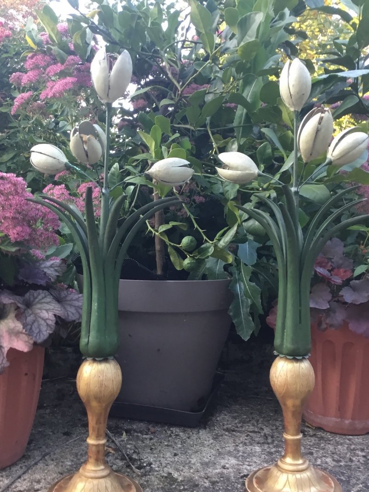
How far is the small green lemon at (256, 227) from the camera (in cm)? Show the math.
Edges: (245, 221), (263, 237)
True span ~ 6.4 cm
Apparent span = sqrt((263 - 245)**2 + (237 - 221)**2) = 24 px
Focal length ~ 420 px
Depth = focal length * true span / apparent span = 420 * 6.4 / 24 = 112.0 cm
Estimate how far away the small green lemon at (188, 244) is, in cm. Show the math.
Edges: (180, 244), (197, 244)
True span ~ 4.9 cm
Apparent span = 197 - 180 = 17 px
Depth = focal length * true span / apparent span = 420 * 4.9 / 17 = 121.1 cm
